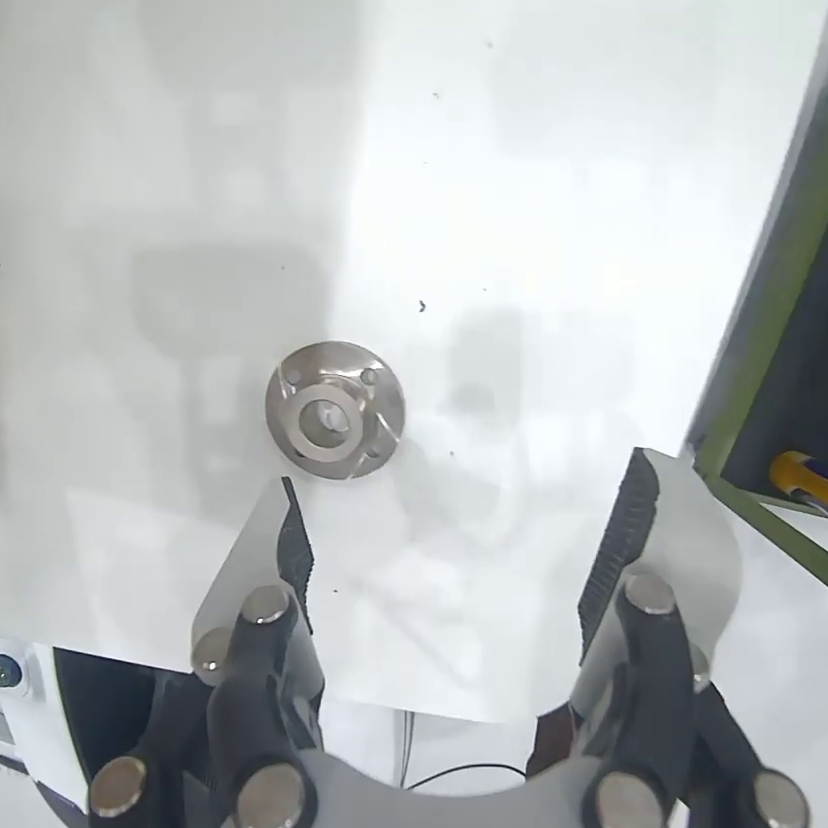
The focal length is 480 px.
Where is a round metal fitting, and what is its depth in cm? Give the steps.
Pixel: (332, 404)
Opposite edges: (335, 341), (335, 479)
Span in pixels = 479 - 341 = 138 px
Real span ≈ 5.4 cm
Depth = focal length * real span / span in pixels = 480 * 5.4 / 138 = 18.8 cm
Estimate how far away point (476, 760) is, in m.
1.133
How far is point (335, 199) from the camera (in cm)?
16.6
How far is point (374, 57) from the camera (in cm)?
14.9
